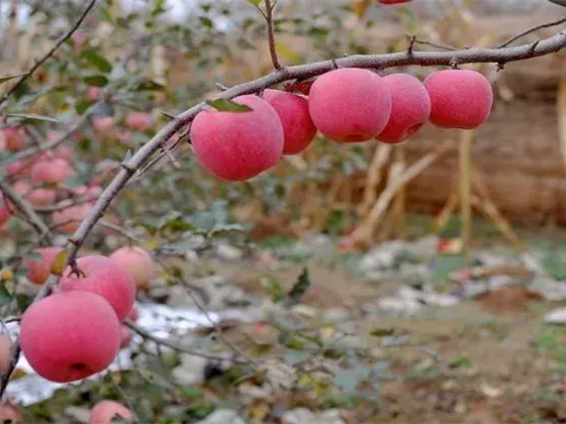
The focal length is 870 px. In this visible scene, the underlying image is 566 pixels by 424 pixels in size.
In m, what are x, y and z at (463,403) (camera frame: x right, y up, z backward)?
(0.34, -0.36, -1.64)

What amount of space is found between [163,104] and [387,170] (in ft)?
9.04

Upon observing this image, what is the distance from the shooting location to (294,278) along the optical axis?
2973 mm

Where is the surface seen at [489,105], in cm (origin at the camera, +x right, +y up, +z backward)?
(16, 8, -66)

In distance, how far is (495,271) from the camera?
9.77ft

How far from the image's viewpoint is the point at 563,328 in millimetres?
2170

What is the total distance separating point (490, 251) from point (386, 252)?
56 centimetres

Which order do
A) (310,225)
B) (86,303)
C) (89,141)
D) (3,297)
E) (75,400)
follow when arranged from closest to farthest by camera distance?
(86,303), (3,297), (75,400), (89,141), (310,225)

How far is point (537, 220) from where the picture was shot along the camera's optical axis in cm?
431

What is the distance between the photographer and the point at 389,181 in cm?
417

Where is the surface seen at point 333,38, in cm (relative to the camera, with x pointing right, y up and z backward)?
(12, 41, -207)

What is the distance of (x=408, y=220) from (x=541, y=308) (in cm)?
212

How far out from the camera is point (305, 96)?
64cm

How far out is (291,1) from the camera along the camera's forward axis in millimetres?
3244

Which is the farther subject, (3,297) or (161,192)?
(161,192)

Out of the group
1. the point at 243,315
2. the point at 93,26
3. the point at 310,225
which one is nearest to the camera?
the point at 243,315

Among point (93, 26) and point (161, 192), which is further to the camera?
point (93, 26)

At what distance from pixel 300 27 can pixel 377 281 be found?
4.94 ft

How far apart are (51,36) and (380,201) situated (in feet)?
7.50

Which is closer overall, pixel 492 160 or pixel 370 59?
pixel 370 59

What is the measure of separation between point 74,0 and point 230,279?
1.21 meters

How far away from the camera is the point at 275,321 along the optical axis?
1.36 m

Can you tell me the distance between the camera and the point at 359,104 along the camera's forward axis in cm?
57
